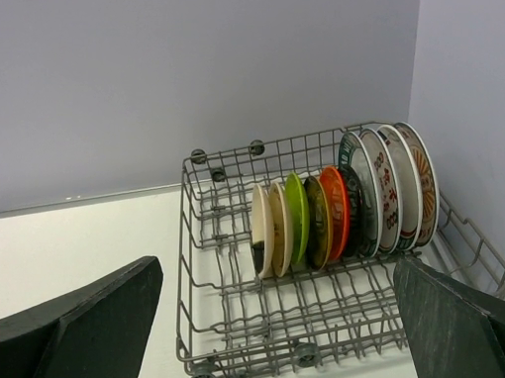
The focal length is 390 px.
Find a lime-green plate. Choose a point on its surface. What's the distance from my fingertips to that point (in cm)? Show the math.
Where the fingertips would meet: at (274, 264), depth ≈ 14.9 cm
Lime-green plate: at (296, 198), depth ≈ 57.7 cm
Forward = object depth - fingertip depth = 57.7 - 14.9 = 42.8 cm
Right of the fingertips ≈ 3.2 cm
Down from the fingertips ≈ -3.7 cm
Straight-line distance = √(forward² + right² + down²) = √(42.8² + 3.2² + (-3.7)²) = 43.1 cm
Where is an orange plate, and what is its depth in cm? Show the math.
Position in the image: (332, 181)
Edges: (331, 166), (341, 251)
Size in the image = √((341 - 331)² + (251 - 166)²) = 86 px
Actual size ≈ 13.2 cm
Distance = focal length · actual size / size in the image = 390 · 13.2 / 86 = 59.9 cm
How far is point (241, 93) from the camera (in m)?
0.748
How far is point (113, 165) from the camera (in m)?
0.834
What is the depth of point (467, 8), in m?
0.531
